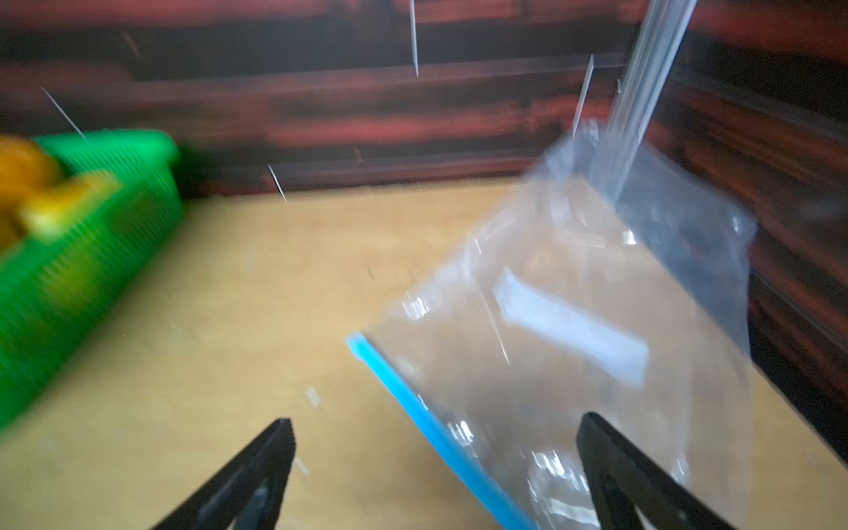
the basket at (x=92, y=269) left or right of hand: left
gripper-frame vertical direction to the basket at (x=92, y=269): down
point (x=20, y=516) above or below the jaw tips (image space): below
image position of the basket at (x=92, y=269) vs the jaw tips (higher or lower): higher
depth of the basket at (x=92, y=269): 29 cm
